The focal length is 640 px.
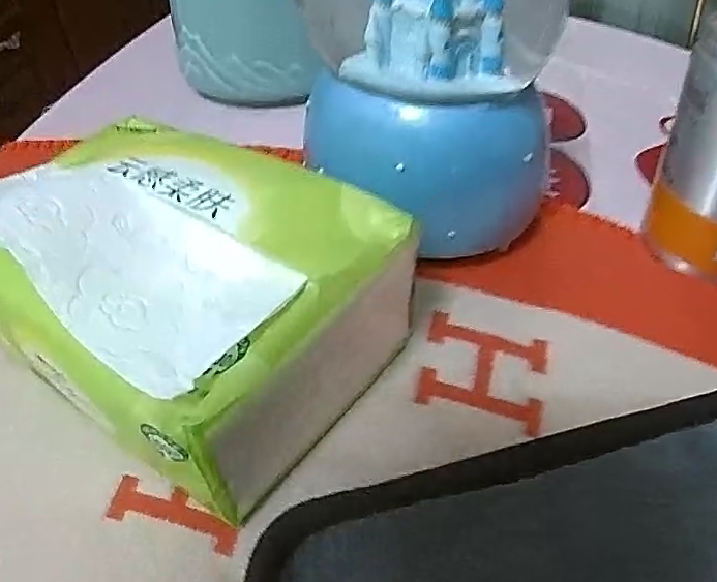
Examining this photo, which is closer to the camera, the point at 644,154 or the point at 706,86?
the point at 706,86

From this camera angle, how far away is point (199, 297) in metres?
0.164

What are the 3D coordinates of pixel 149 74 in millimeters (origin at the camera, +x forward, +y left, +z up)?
(404, 133, 155)

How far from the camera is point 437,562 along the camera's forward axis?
0.164 meters

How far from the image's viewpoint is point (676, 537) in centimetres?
17.0

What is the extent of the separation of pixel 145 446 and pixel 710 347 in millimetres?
219

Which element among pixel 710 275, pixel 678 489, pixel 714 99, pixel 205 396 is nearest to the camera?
pixel 205 396

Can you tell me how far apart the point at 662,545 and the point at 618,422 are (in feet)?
0.148

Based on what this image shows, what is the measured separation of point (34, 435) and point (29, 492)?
24 mm

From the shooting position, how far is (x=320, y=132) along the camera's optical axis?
0.243m

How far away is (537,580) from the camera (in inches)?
6.38

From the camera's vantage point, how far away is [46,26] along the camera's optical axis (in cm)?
126.0

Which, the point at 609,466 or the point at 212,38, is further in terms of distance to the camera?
the point at 212,38

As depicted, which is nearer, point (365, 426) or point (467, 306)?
point (365, 426)

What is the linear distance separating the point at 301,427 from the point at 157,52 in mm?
352

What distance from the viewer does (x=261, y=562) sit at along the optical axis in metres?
0.158

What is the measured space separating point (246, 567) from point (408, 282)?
0.334ft

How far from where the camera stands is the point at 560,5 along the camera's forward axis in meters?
0.225

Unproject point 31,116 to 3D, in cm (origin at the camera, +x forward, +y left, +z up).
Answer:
(126.4, 69.5, 43.3)

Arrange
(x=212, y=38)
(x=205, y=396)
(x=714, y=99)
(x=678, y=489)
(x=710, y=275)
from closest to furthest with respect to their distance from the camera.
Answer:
(x=205, y=396) < (x=678, y=489) < (x=714, y=99) < (x=710, y=275) < (x=212, y=38)

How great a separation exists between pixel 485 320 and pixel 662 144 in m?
0.203

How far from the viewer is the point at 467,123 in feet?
0.725

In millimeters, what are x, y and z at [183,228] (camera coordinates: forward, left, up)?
(180, 49, 19)
